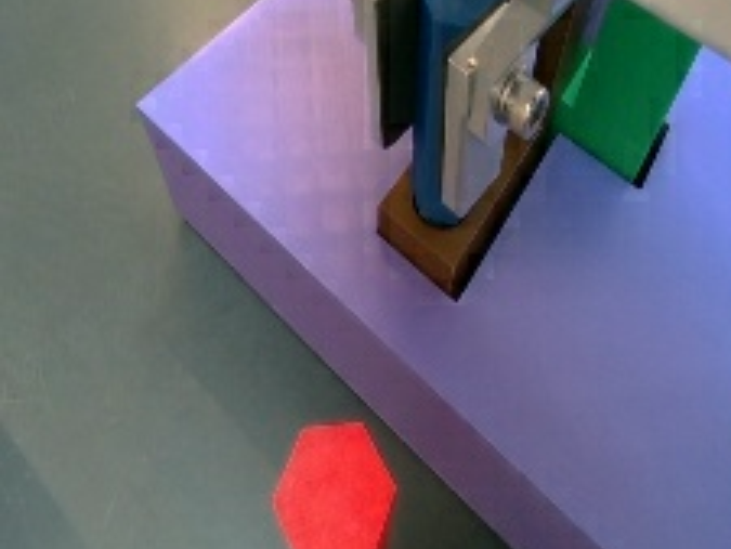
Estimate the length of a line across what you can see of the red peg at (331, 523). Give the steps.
True size ~ 2.0 cm
Edge pixels: (277, 523), (391, 523)
Size in the image = 391 - 277 = 114 px
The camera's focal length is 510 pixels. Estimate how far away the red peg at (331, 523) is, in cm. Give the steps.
Distance from the camera = focal length * true size / size in the image = 510 * 2.0 / 114 = 8.9 cm
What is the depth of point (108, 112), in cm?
25.8
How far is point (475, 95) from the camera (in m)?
0.120
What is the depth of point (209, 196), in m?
0.192
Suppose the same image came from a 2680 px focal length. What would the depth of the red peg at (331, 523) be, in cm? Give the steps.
Distance from the camera = focal length * true size / size in the image = 2680 * 2.0 / 114 = 47.0 cm
